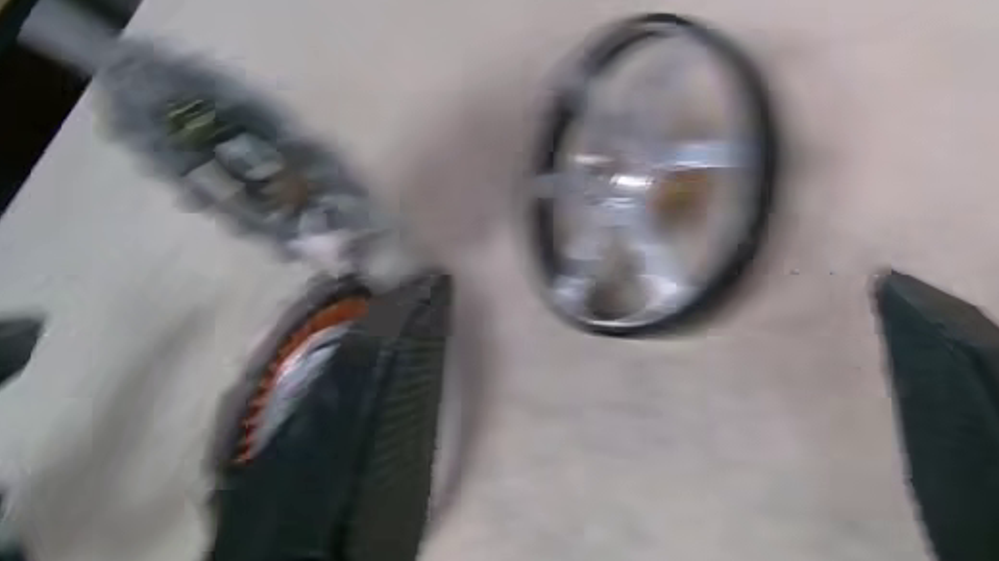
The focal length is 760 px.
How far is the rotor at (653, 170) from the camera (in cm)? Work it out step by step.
True size ≈ 7.8 cm
Endpoints: (644, 336), (662, 14)
Apparent size = √((662 − 644)² + (336 − 14)²) = 323 px
Depth = focal length × true size ÷ apparent size = 760 × 7.8 ÷ 323 = 18.4 cm
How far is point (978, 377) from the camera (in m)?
0.076
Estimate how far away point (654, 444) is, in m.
0.161
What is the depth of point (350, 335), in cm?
8.2
